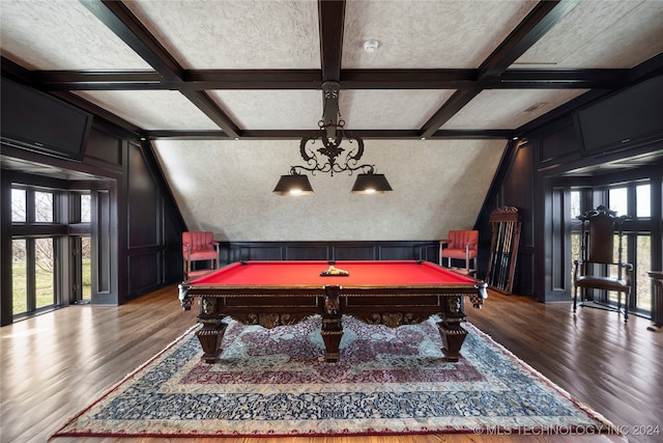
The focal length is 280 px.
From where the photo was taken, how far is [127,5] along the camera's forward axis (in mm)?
2008

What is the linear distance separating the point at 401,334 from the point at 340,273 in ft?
3.77

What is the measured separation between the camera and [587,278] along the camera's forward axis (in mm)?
3805

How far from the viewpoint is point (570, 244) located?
4.50m

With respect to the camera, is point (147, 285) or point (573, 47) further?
point (147, 285)

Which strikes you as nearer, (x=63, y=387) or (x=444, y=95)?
(x=63, y=387)

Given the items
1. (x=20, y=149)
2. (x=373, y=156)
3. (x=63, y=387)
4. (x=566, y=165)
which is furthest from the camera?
(x=373, y=156)

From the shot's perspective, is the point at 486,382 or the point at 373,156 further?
the point at 373,156

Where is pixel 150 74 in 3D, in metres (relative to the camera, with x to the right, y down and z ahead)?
(-1.91, -1.55, 2.90)

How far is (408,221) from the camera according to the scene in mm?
6137

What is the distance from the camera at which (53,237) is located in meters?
4.36

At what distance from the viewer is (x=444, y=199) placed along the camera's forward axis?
581 cm

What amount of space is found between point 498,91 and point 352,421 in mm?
3763

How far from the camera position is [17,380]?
2.30 m

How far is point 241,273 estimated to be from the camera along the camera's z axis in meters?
3.15

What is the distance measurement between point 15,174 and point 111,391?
356cm

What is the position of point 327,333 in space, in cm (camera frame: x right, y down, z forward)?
(-3, 102, 252)

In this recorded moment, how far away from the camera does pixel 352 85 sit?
9.60ft

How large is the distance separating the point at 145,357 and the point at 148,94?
302 centimetres

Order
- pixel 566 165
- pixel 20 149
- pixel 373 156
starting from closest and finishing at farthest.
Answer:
pixel 20 149
pixel 566 165
pixel 373 156

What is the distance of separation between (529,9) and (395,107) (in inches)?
69.6

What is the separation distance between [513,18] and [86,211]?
6.29 m

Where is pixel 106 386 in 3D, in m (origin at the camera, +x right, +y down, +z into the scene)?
(-1.82, 1.33, 2.22)
